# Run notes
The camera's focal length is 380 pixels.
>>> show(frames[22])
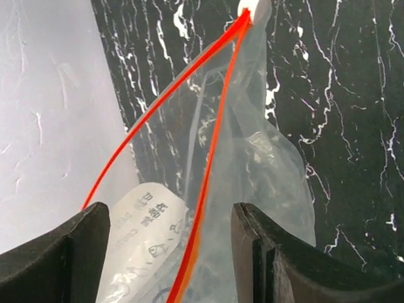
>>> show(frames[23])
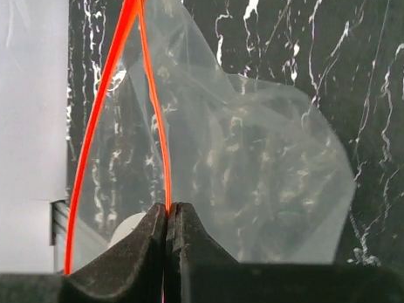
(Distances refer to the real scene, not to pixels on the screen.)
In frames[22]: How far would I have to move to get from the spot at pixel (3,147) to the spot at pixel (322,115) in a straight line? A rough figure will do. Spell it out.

five hundred twenty-five millimetres

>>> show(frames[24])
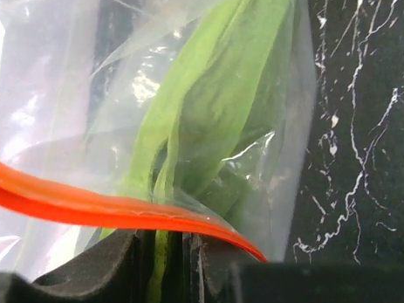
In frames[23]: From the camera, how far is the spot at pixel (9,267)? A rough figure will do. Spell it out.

six hundred ninety-four millimetres

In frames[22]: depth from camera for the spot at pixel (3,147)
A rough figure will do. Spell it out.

six hundred twenty-seven millimetres

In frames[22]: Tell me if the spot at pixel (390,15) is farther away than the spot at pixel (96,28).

nope

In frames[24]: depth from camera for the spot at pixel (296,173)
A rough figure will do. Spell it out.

three hundred eleven millimetres

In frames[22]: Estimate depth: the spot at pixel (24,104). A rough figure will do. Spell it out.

six hundred forty-three millimetres

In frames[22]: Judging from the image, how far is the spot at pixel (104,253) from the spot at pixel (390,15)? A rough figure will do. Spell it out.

two hundred sixty-one millimetres

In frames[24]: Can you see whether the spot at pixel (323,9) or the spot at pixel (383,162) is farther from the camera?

the spot at pixel (323,9)

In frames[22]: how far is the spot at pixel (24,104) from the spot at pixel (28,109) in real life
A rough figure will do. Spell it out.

ten millimetres

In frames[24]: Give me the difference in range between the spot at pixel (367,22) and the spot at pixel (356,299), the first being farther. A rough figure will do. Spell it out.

two hundred fifty millimetres

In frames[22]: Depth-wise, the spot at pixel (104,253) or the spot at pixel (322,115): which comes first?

the spot at pixel (104,253)

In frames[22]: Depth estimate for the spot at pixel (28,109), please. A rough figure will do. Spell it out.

six hundred forty-seven millimetres

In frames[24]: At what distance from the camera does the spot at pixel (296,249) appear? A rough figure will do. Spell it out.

three hundred eight millimetres

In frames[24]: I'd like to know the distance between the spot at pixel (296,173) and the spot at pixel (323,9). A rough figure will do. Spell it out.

one hundred thirty-four millimetres

